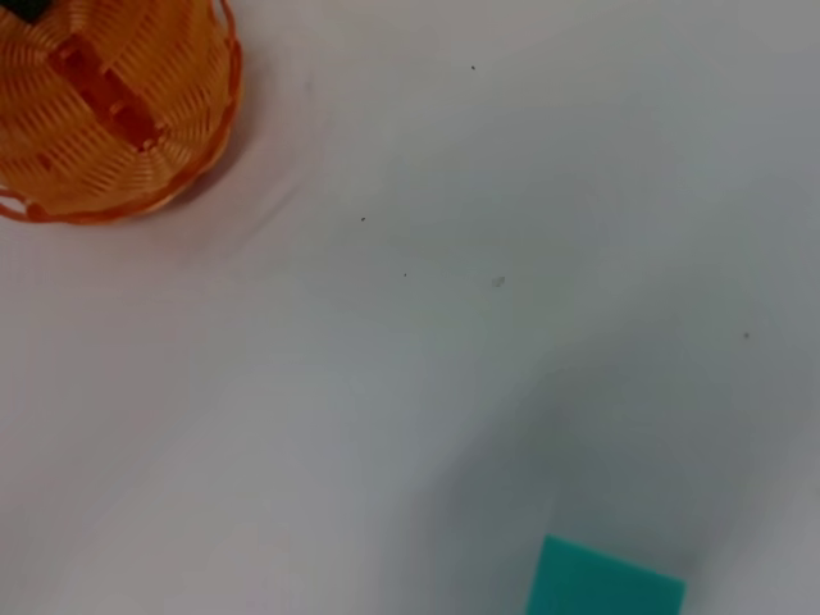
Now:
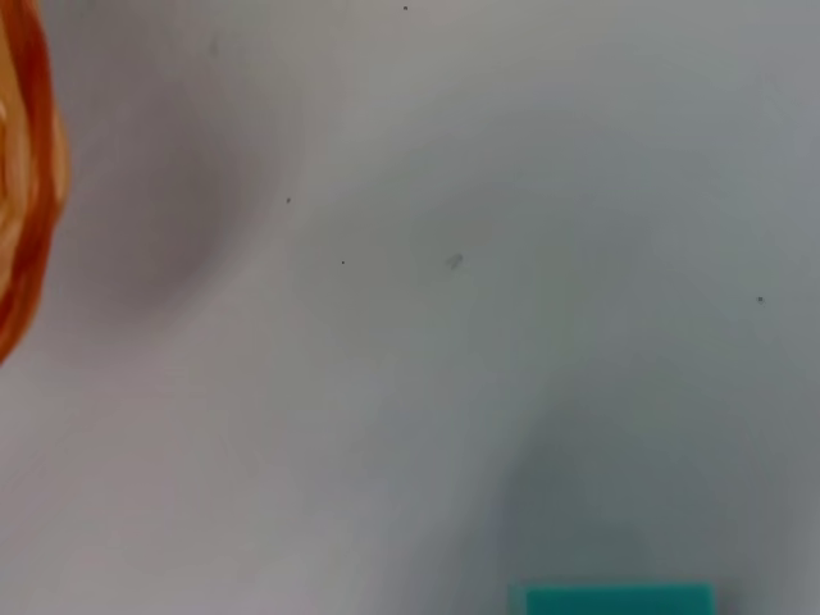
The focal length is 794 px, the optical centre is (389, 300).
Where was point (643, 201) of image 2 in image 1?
[648, 232]
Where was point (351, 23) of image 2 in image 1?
[420, 66]
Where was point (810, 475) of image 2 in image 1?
[765, 467]
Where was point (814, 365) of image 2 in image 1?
[776, 378]
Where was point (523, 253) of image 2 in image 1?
[546, 266]
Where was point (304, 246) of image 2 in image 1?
[366, 245]
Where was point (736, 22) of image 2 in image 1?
[737, 92]
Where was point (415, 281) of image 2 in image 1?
[455, 281]
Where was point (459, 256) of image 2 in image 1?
[493, 264]
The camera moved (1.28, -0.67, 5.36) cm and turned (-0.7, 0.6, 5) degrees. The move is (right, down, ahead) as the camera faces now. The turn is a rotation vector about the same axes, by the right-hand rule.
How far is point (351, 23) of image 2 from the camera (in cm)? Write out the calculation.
Same point in image 1: (420, 66)
Lens distortion: small
Corrected for the turn = (420, 66) rotated by (0.7, -0.6, -5) degrees = (391, 54)
Shift in x = 391 - 351 = 40 px
Pixels from centre = 391 - 389 = 2 px
Depth = (focal length * move right - pixels from centre * move ahead) / shift = (794 * 1.28 - 2 * 5.36) / 40 = (1016.32 - 10.72) / 40 = 1005.6 / 40 = 25.1 cm
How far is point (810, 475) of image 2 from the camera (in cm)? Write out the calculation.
Same point in image 1: (765, 467)
Lens distortion: small
Corrected for the turn = (765, 467) rotated by (0.7, -0.6, -5) degrees = (767, 423)
Shift in y = 423 - 475 = -52 px
Pixels from centre = 423 - 300 = 123 px
Depth = (focal length * move down - pixels from centre * move ahead) / shift = (794 * (-0.67) - 123 * 5.36) / (-52) = (-531.98 - 659.28) / (-52) = -1191.26 / (-52) = 22.9 cm
